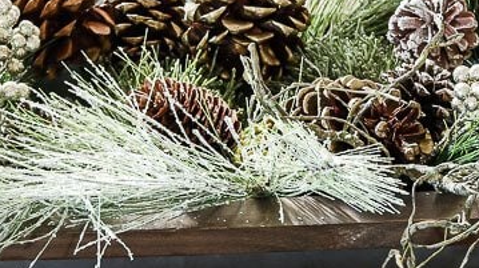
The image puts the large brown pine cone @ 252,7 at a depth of 132 cm.
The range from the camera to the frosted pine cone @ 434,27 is 127 cm.
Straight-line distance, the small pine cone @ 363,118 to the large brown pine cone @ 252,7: 17 cm.
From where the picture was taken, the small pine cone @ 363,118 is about 119 cm away.
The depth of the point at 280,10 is 133 cm.
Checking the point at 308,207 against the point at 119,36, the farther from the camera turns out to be the point at 119,36.
